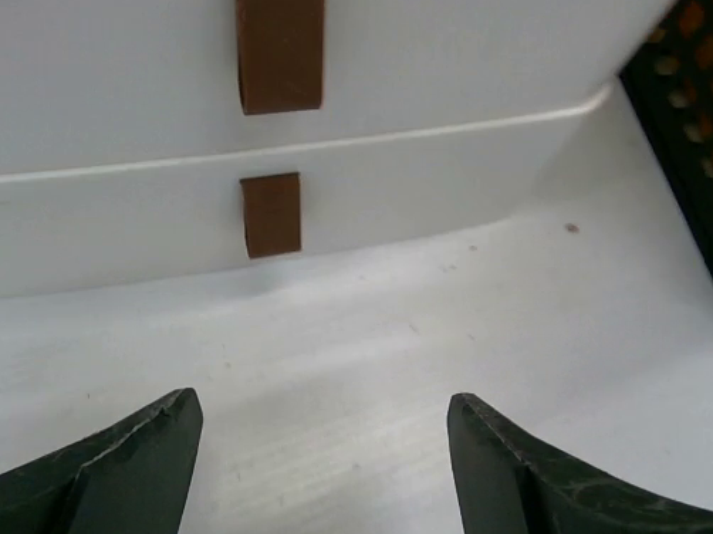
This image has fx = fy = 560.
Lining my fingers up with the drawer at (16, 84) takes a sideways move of 7 cm left.
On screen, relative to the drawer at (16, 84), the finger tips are lower.
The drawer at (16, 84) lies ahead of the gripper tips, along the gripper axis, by 5 cm.
